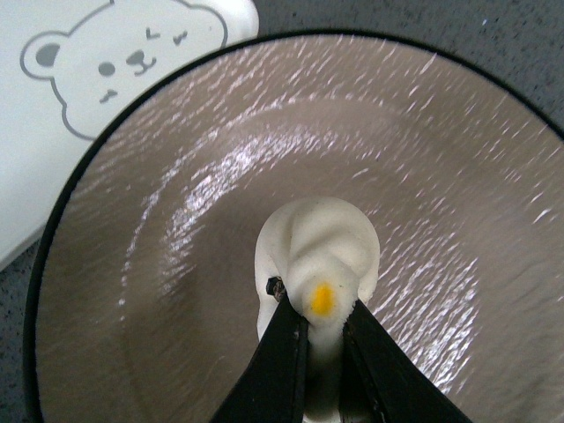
[INFO] depth margin pixel column 404, row 134 over pixel column 467, row 342: 0.02 metres.
[INFO] estimated depth of the bun near column 322, row 242: 0.08 metres.
[INFO] camera range to pixel column 444, row 165: 0.15 metres.
[INFO] additional distance pixel column 162, row 229 beyond pixel column 344, row 338: 0.06 metres.
[INFO] camera-to-pixel column 420, row 53 distance: 0.14 metres.
[INFO] depth at pixel column 434, row 174: 0.15 metres.
